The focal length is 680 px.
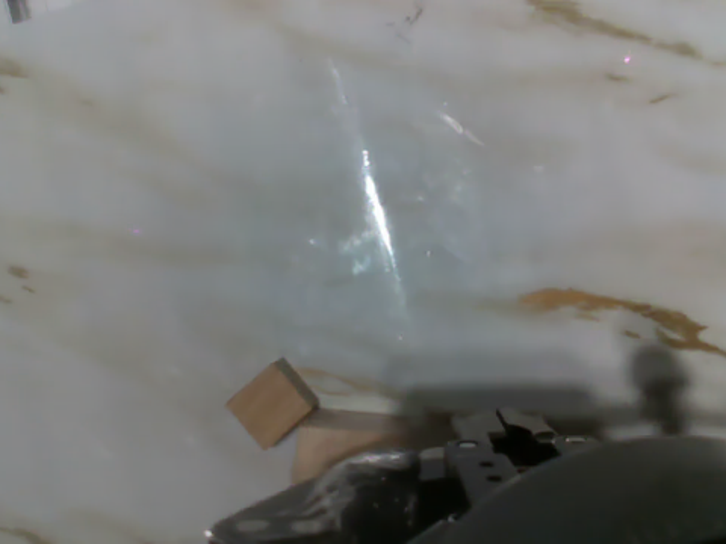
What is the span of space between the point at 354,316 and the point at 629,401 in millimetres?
146

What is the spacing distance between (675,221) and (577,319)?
7.0 centimetres

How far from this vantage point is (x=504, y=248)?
1.143ft

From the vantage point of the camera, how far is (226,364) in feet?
1.163

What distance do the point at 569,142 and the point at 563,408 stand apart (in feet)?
0.444

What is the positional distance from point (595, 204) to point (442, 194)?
7.8 cm

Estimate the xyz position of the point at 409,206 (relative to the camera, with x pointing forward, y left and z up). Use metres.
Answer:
(0.351, -0.024, 0.034)

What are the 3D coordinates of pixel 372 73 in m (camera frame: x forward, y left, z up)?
(0.353, -0.005, 0.102)

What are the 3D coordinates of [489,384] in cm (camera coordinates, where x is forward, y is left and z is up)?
(34.8, -6.5, -5.8)

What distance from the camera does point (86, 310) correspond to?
1.175ft

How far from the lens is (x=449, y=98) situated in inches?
13.81

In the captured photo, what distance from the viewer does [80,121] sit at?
1.182 feet

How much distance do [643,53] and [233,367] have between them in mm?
263

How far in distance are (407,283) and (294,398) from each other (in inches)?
3.22

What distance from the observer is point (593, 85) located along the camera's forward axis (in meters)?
0.347

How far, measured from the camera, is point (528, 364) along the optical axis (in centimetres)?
34.7

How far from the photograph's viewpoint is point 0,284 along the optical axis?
1.183 feet

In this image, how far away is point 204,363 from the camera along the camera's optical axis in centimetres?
35.5
